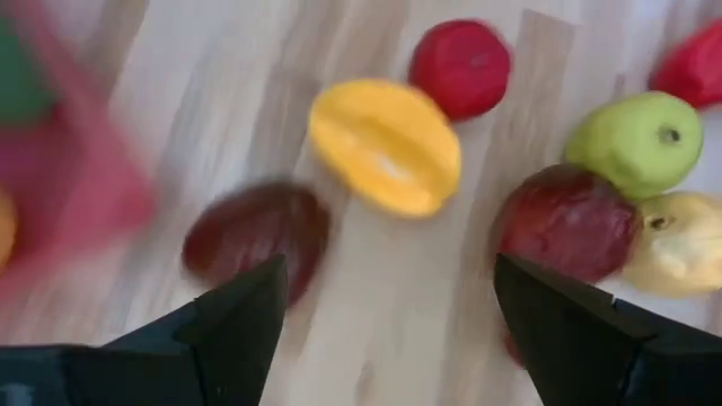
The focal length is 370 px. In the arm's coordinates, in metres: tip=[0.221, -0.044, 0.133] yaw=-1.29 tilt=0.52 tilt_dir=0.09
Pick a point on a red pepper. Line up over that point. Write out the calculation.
Red pepper: pixel (688, 78)
Going straight down, the gripper lands at: (356, 267)
Error right in the picture ≈ 0.240 m
Error up in the picture ≈ 0.134 m
Picture right, in the arm's axes = (cos(yaw), sin(yaw)) = (cos(-1.29), sin(-1.29)) = (0.277, -0.961)
Picture up, in the arm's axes = (-sin(yaw), cos(yaw)) = (0.961, 0.277)
Move = error right × picture right + error up × picture up = 0.240 × (0.277, -0.961) + 0.134 × (0.961, 0.277) = (0.195, -0.194) m
Target = tip + move = (0.221, -0.044) + (0.195, -0.194) = (0.416, -0.238) m
Distance to move = √(0.195² + (-0.194)²) = 0.275 m
Lined up already (within 0.02 m)? 0.275 ≥ 0.02, so no
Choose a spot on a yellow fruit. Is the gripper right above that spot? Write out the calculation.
Yellow fruit: pixel (385, 139)
Going straight down, the gripper lands at: (356, 267)
Error right in the picture ≈ 0.013 m
Error up in the picture ≈ 0.073 m
Picture right, in the arm's axes = (cos(yaw), sin(yaw)) = (cos(-1.29), sin(-1.29)) = (0.277, -0.961)
Picture up, in the arm's axes = (-sin(yaw), cos(yaw)) = (0.961, 0.277)
Move = error right × picture right + error up × picture up = 0.013 × (0.277, -0.961) + 0.073 × (0.961, 0.277) = (0.074, 0.008) m
Target = tip + move = (0.221, -0.044) + (0.074, 0.008) = (0.295, -0.036) m
Distance to move = √(0.074² + 0.008²) = 0.074 m
Lined up (within 0.02 m)? 0.074 ≥ 0.02, so no
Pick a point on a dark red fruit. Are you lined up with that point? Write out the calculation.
Dark red fruit: pixel (269, 220)
Going straight down, the gripper lands at: (356, 267)
Error right in the picture ≈ -0.051 m
Error up in the picture ≈ 0.024 m
Picture right, in the arm's axes = (cos(yaw), sin(yaw)) = (cos(-1.29), sin(-1.29)) = (0.277, -0.961)
Picture up, in the arm's axes = (-sin(yaw), cos(yaw)) = (0.961, 0.277)
Move = error right × picture right + error up × picture up = -0.051 × (0.277, -0.961) + 0.024 × (0.961, 0.277) = (0.009, 0.056) m
Target = tip + move = (0.221, -0.044) + (0.009, 0.056) = (0.230, 0.012) m
Distance to move = √(0.009² + 0.056²) = 0.057 m
Lined up (within 0.02 m)? 0.057 ≥ 0.02, so no
